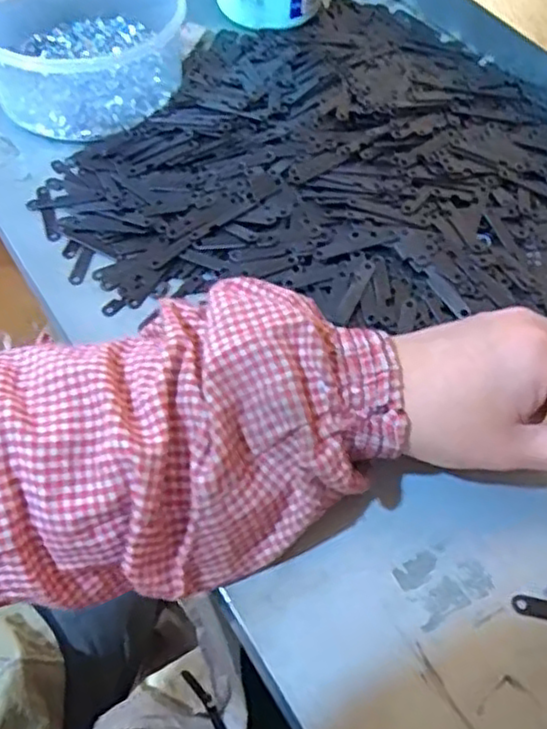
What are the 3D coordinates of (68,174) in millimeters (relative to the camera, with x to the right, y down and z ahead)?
(-142, -132, 472)

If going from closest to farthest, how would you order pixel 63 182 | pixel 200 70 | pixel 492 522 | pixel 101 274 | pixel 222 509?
pixel 222 509
pixel 492 522
pixel 101 274
pixel 63 182
pixel 200 70

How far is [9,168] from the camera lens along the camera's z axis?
1.566 ft

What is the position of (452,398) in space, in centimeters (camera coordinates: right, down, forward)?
(7.5, 1.4, 30.0)

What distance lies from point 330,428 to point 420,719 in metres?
0.12

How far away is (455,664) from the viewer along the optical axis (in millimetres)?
309

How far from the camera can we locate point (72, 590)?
0.31m

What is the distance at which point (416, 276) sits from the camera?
1.341 ft

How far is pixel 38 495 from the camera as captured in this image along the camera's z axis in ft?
0.94

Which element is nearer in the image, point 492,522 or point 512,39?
point 492,522

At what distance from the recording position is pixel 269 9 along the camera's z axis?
0.57m

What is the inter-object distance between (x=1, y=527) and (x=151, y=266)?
7.59 inches

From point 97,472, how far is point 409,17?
496mm

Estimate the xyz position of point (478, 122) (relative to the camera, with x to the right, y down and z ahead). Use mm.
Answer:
(143, -171, 491)

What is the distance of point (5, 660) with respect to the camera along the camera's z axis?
1.640ft

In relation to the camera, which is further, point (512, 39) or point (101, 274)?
point (512, 39)

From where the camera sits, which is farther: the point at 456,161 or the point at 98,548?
the point at 456,161

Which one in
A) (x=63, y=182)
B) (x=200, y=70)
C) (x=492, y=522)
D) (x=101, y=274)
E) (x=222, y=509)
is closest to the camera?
(x=222, y=509)

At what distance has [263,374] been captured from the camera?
297mm

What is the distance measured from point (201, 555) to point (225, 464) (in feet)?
0.15

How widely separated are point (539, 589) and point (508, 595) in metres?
0.01

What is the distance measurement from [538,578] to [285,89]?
375mm

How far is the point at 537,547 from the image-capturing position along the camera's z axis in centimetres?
34.1
